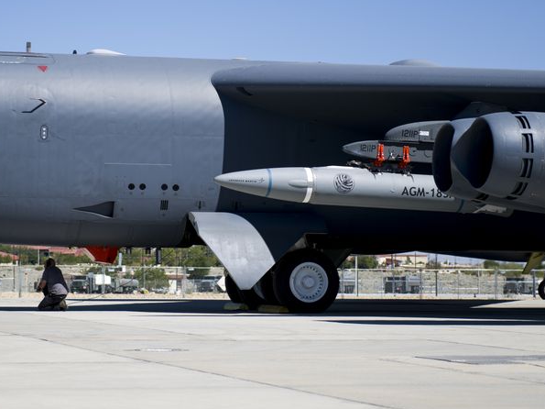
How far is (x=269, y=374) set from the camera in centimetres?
964

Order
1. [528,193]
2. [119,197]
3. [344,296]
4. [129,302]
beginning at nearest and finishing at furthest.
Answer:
[528,193]
[119,197]
[129,302]
[344,296]

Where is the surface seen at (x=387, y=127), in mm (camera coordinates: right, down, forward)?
(2187, -1474, 22191)

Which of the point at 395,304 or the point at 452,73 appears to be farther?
the point at 395,304

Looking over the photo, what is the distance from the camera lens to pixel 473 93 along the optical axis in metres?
21.2

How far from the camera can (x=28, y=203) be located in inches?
800

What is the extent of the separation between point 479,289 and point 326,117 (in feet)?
141

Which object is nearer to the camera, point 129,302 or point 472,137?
point 472,137

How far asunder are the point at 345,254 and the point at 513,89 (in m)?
4.75

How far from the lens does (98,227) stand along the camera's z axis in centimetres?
2092

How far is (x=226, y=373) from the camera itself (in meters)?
9.66

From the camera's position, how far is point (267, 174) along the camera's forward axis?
2029cm

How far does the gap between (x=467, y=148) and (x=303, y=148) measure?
14.3ft

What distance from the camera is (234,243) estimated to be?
810 inches

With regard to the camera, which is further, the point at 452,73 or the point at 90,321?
the point at 452,73

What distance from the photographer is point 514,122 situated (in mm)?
17347

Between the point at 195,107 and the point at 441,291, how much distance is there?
44.7 meters

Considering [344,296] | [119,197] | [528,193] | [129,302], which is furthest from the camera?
[344,296]

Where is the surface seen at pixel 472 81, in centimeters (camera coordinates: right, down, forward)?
(354, -219, 2084)

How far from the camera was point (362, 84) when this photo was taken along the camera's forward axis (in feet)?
67.9

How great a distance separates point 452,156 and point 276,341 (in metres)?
5.91

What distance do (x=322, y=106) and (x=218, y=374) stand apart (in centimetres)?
1249

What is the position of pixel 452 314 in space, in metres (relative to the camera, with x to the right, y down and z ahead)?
(3.47, 2.11, 22.66)
